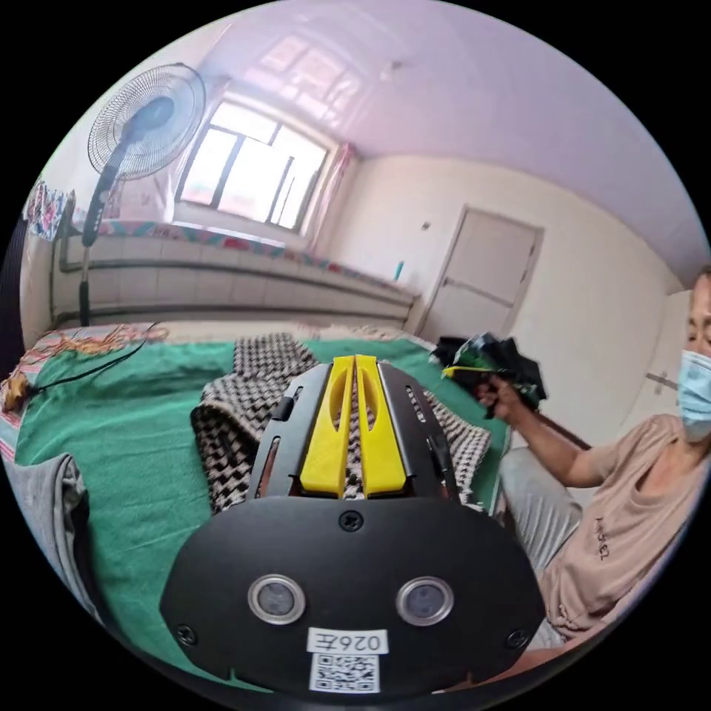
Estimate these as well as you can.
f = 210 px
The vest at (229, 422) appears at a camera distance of 0.31 m.
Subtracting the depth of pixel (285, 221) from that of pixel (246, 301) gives -1.53 m.
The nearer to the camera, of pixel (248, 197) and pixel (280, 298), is pixel (280, 298).
